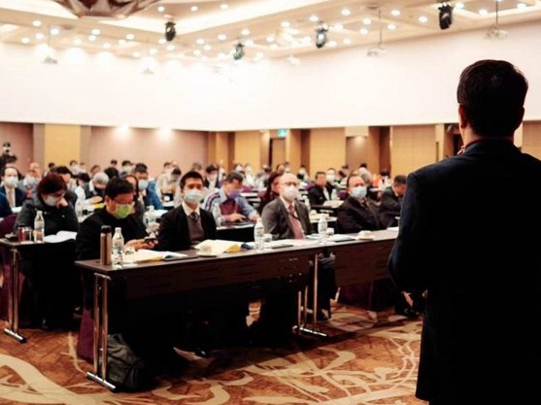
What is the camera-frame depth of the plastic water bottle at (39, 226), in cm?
620.7
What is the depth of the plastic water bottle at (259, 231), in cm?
589.8
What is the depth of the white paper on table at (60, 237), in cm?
632.4
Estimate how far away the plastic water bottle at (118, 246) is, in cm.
475.4
